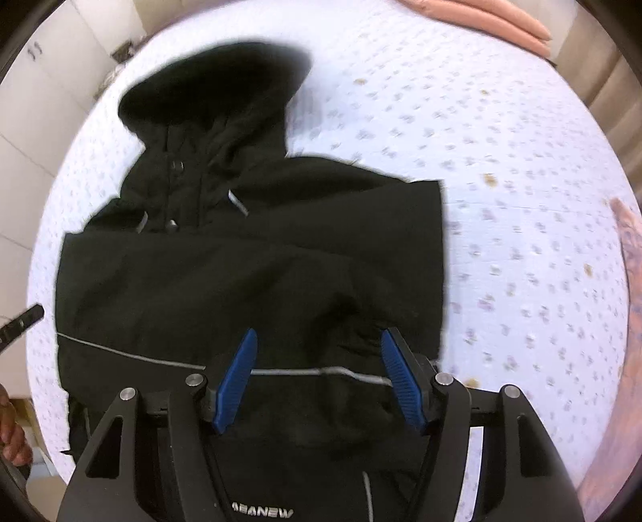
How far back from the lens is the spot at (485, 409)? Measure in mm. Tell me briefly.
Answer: The distance from the camera to the spot at (485, 409) is 60 mm.
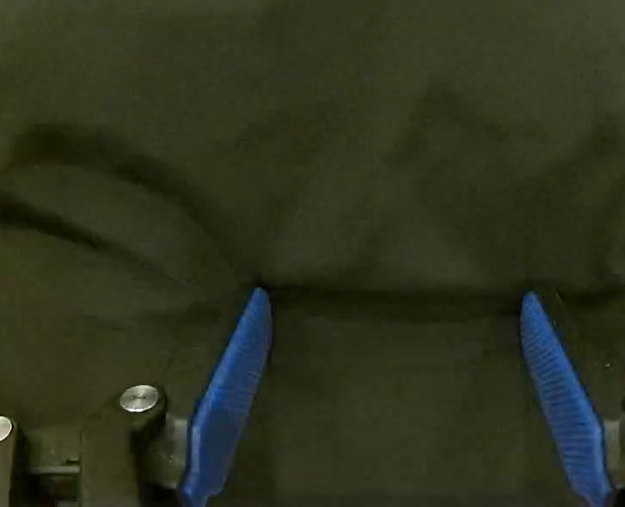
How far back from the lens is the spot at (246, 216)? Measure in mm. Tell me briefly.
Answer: The distance from the camera to the spot at (246, 216) is 130 mm.
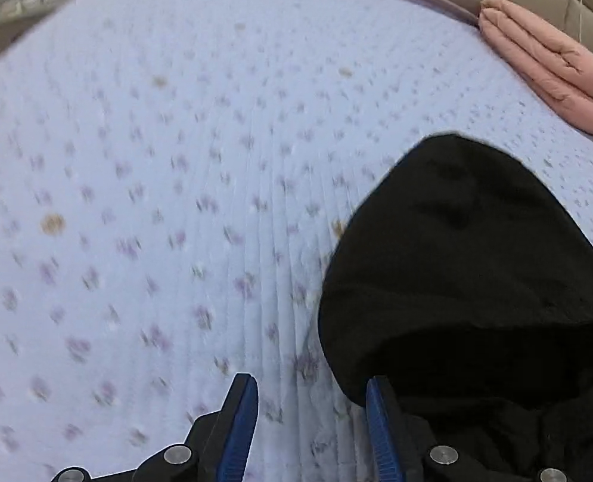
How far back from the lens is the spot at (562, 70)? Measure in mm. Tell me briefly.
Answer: The distance from the camera to the spot at (562, 70) is 639 mm.
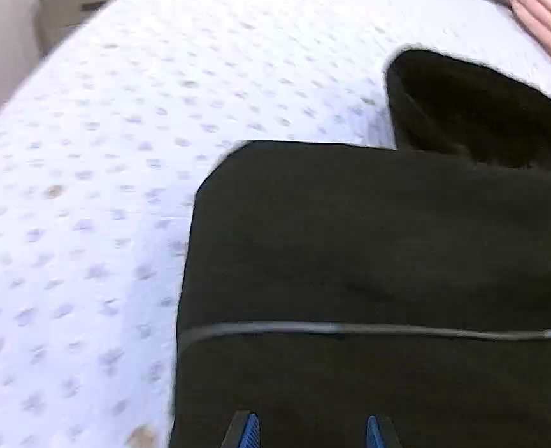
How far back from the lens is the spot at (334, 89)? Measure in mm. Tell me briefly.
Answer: The distance from the camera to the spot at (334, 89) is 492 mm.
